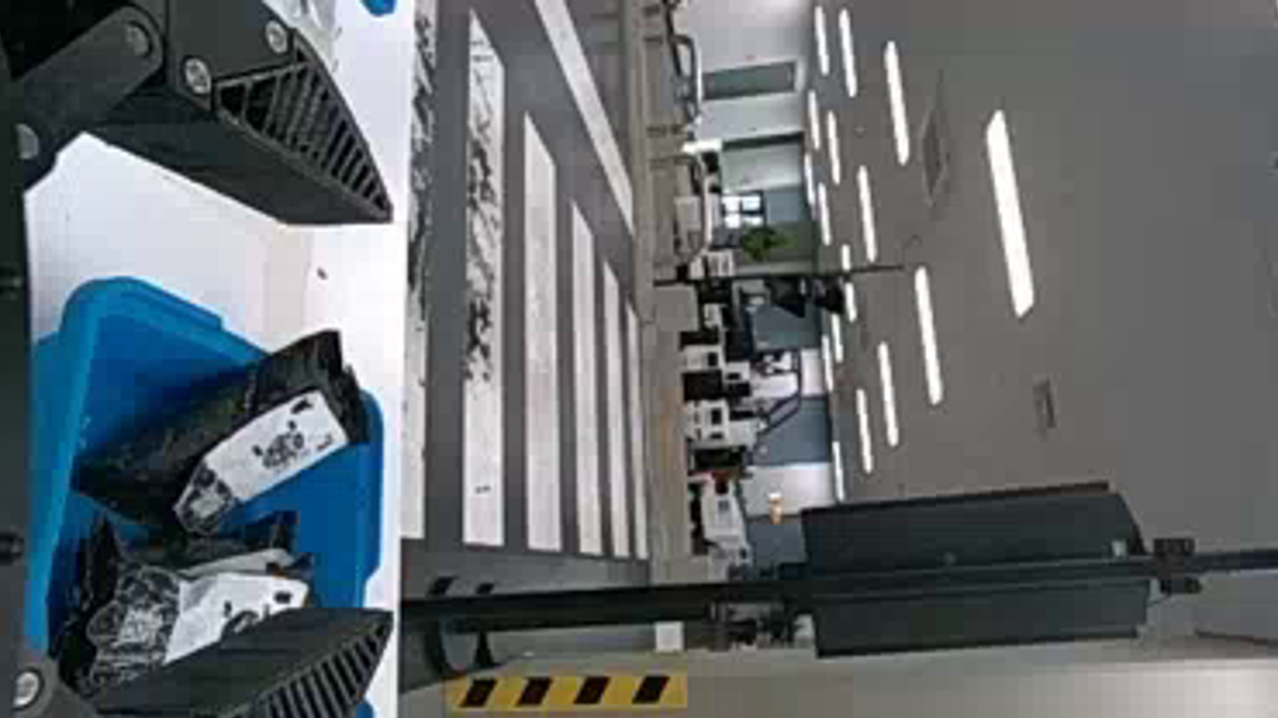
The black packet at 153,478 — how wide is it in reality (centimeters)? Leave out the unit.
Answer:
5.9
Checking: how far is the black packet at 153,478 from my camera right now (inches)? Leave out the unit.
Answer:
14.9
